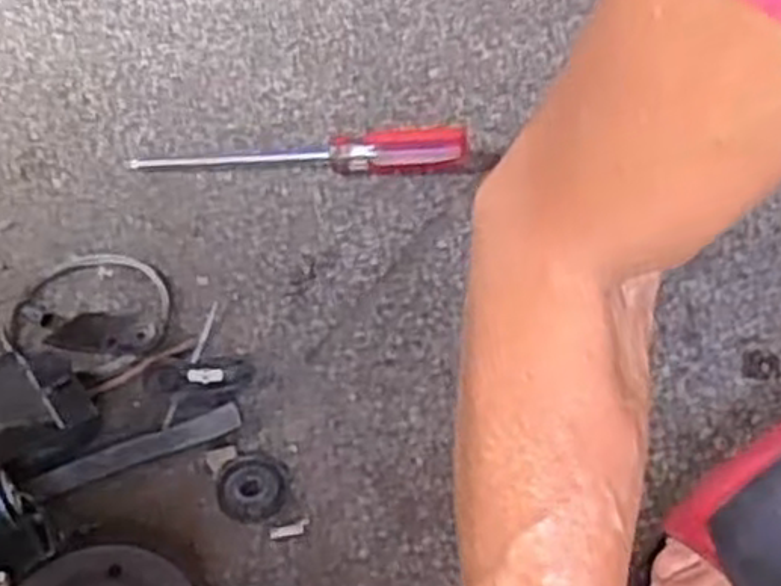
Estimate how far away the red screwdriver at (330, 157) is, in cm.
73.5
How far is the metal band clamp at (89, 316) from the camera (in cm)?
66.3
